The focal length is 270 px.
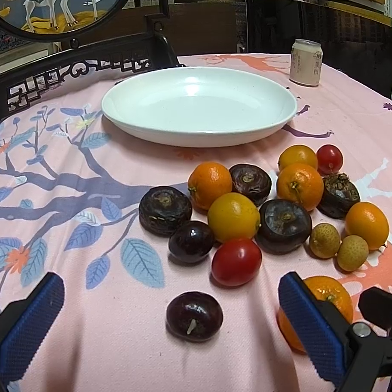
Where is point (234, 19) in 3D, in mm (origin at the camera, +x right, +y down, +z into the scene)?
(198, -815, 1017)

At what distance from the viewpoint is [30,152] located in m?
0.292

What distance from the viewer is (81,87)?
1.523ft

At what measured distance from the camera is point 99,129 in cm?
30.6

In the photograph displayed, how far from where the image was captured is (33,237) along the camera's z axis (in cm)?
18.8

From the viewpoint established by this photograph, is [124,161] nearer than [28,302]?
No

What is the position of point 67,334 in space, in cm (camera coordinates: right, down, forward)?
(-7.8, 8.6, 13.3)

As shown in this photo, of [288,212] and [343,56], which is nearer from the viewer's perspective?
[288,212]

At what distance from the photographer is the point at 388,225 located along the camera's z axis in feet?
0.551

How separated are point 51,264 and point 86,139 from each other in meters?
0.169

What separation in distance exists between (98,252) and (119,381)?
95 millimetres

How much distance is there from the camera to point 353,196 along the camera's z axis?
19.8 cm

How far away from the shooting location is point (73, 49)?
1.287 feet

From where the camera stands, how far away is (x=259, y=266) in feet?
0.514

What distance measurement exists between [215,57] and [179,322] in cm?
63.3

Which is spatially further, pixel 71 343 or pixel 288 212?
pixel 288 212

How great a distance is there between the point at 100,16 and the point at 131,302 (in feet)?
1.580
